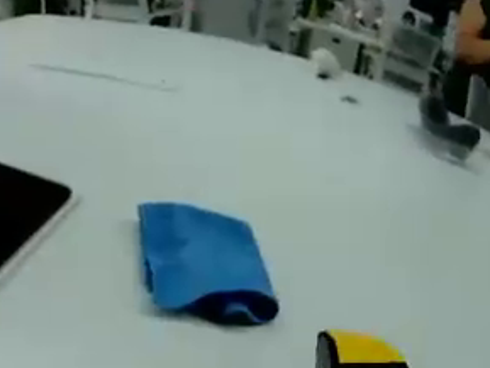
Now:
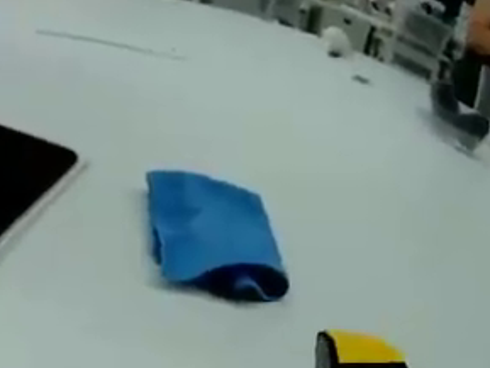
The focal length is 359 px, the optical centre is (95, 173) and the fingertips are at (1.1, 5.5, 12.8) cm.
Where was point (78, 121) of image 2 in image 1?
[73, 154]
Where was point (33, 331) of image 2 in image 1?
[29, 360]
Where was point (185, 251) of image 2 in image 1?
[175, 280]
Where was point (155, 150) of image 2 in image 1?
[147, 180]
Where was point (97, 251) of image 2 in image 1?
[90, 282]
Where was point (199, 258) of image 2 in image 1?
[189, 286]
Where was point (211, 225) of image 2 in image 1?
[200, 255]
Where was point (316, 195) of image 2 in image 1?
[305, 219]
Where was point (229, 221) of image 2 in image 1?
[218, 250]
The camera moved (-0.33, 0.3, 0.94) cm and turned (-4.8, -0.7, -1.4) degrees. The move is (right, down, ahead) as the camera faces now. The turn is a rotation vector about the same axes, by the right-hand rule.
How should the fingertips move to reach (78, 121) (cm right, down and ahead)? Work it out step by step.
In image 1: (73, 154)
Lens distortion: small
Without the rotation = (73, 154) rotated by (4.8, 0.7, 1.4) degrees = (78, 123)
Shift in y = 123 - 121 = 2 px, too small to triangulate
Estimated depth: about 36.6 cm
Right of the camera = (x - centre x) * depth / focal length = (78 - 95) * 36.6 / 359 = -1.7 cm
Down from the camera = (y - centre y) * depth / focal length = (121 - 173) * 36.6 / 359 = -5.3 cm
From the fingertips = (right, down, depth) - fingertips = (-1.7, -5.3, 36.6) - (1.1, 5.5, 12.8) = (-2.8, -10.8, 23.8) cm
Between the fingers? no
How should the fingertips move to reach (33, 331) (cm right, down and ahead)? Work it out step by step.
In image 1: (29, 360)
Lens distortion: too large to triangulate
Estimated depth: about 18.2 cm
Right of the camera: about -3.5 cm
Down from the camera: about 8.7 cm
From the fingertips = (right, down, depth) - fingertips = (-3.5, 8.7, 18.2) - (1.1, 5.5, 12.8) = (-4.6, 3.2, 5.4) cm
Between the fingers? no
